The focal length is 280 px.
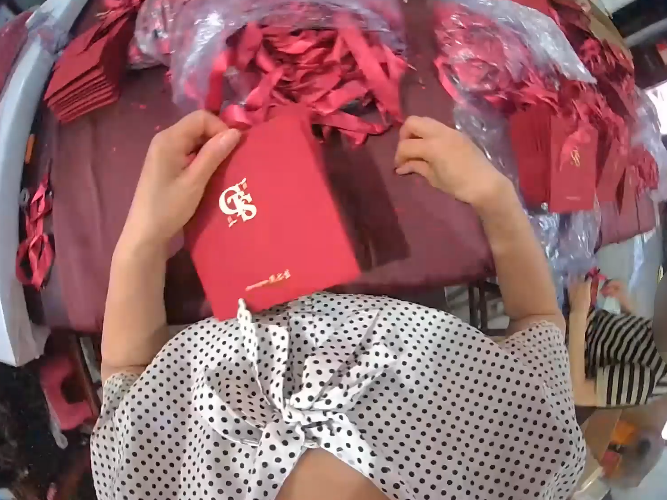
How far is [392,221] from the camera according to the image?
31.9cm

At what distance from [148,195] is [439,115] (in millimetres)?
396

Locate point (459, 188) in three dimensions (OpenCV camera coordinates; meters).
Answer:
(0.127, -0.062, 0.252)

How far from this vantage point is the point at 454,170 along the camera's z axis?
247 mm

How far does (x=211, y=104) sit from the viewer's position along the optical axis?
22.2cm

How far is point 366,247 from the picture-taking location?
0.312 meters

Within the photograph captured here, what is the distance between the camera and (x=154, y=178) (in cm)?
15.9

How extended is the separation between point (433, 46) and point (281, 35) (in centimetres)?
25.4

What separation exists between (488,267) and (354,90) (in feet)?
0.947

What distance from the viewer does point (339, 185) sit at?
312mm

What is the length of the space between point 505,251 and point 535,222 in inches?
6.97

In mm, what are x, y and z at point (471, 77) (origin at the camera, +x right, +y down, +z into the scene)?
(213, -269, 324)

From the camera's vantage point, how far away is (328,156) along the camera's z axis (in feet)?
1.018

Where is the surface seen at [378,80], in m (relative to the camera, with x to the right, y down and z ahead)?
(0.050, -0.194, 0.267)

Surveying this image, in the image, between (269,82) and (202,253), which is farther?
(269,82)

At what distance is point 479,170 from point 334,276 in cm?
17.8

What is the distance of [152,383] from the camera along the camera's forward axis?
159mm

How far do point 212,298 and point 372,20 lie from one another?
33.0 centimetres

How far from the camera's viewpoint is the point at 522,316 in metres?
0.270
